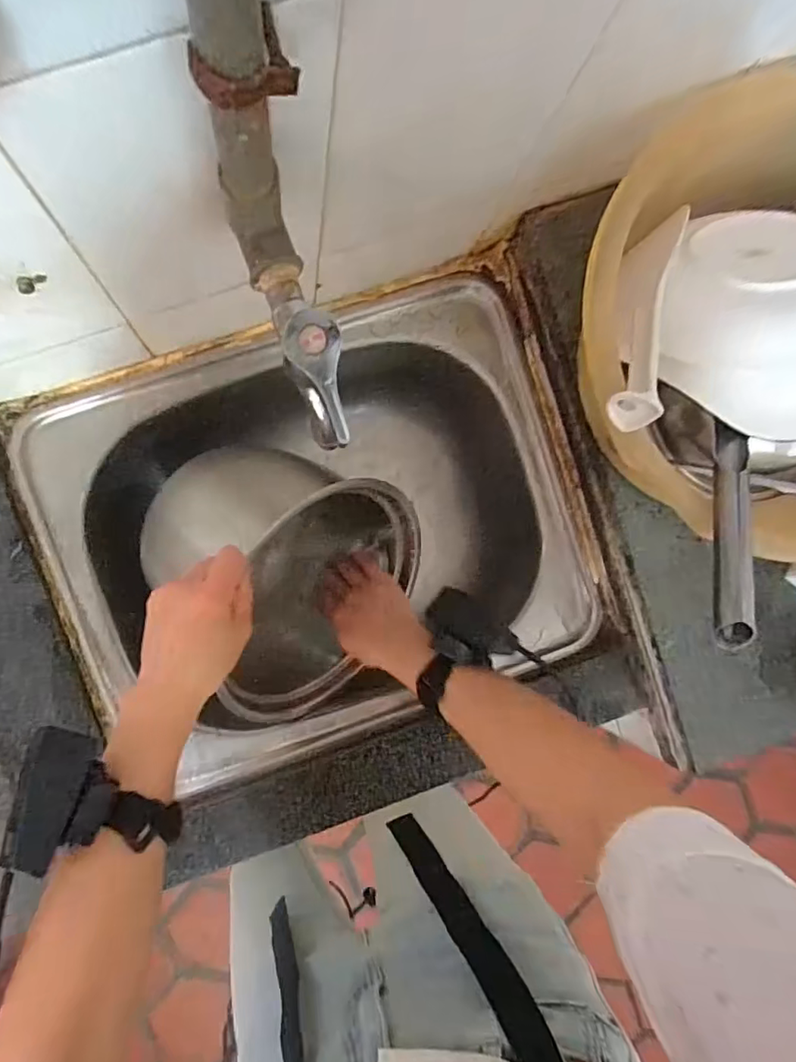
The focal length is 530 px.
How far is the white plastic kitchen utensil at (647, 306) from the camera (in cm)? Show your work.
Edges: (657, 227), (628, 433)
Real size: about 14.0 cm
Size in pixels = sqrt((657 - 628)^2 + (433 - 227)^2) = 208 px
Distance from the camera = focal length * real size / size in pixels = 530 * 14.0 / 208 = 35.7 cm
